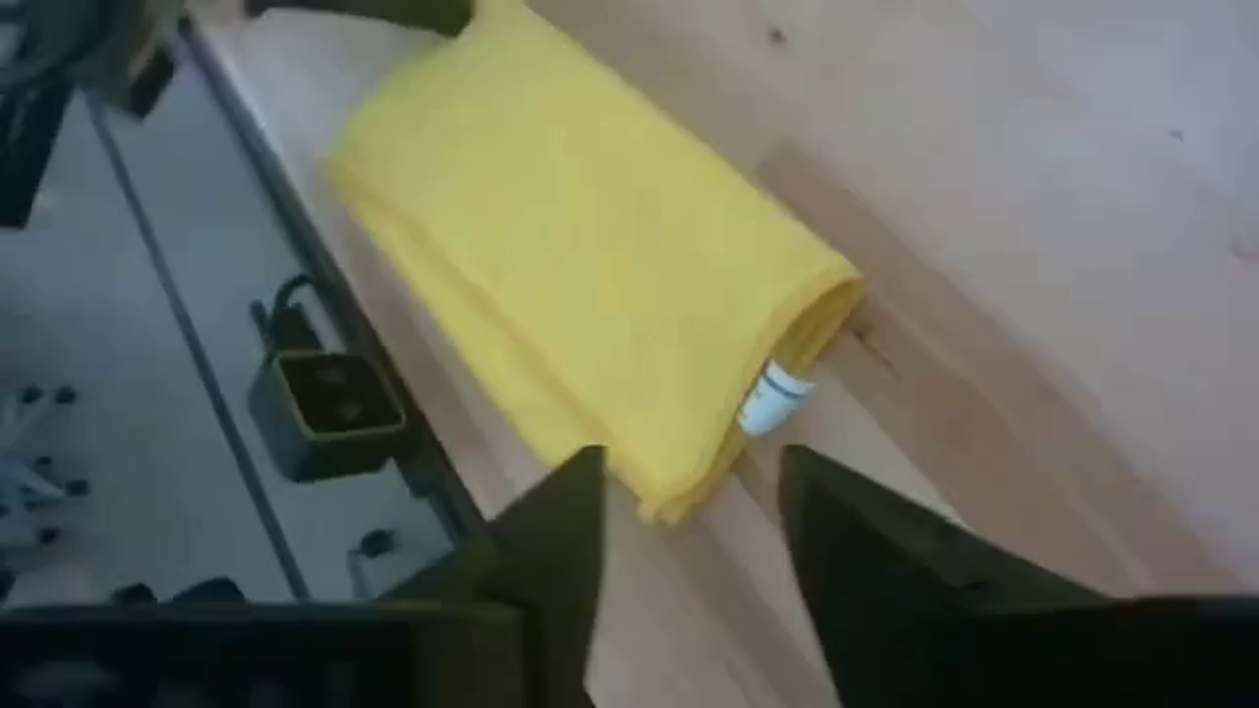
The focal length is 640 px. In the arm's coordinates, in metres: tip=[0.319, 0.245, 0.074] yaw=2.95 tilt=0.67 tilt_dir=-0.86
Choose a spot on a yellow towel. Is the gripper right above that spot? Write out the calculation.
Yellow towel: pixel (614, 274)
Where the gripper would land: (827, 430)
Error right in the image ≈ -0.063 m
Error up in the image ≈ 0.049 m
Image right, in the arm's axes = (cos(yaw), sin(yaw)) = (cos(2.95), sin(2.95)) = (-0.982, 0.190)
Image up, in the arm's axes = (-sin(yaw), cos(yaw)) = (-0.190, -0.982)
Move = error right × image right + error up × image up = -0.063 × (-0.982, 0.190) + 0.049 × (-0.190, -0.982) = (0.053, -0.060) m
Goal = tip + move = (0.319, 0.245) + (0.053, -0.060) = (0.372, 0.185) m
Length of the move = √(0.053² + (-0.060)²) = 0.080 m
Lined up (within 0.02 m)? 0.080 ≥ 0.02, so no
